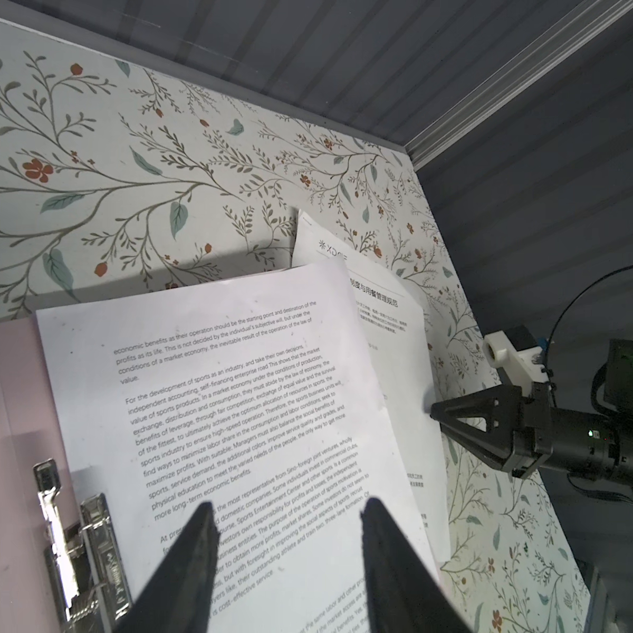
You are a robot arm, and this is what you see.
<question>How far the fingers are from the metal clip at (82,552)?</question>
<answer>About 13.9 centimeters.</answer>
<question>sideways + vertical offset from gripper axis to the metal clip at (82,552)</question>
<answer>9.9 centimeters left / 8.6 centimeters down.</answer>
